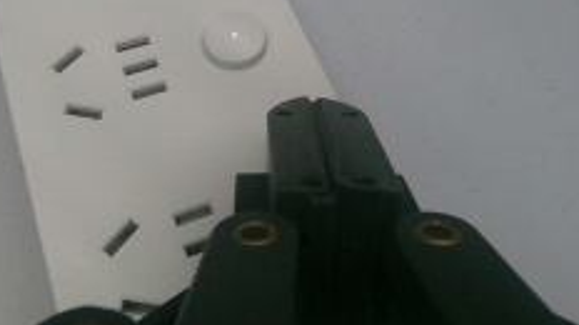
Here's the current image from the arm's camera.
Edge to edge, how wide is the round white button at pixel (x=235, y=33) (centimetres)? 1.4
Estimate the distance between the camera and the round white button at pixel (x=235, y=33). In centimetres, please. 12.3
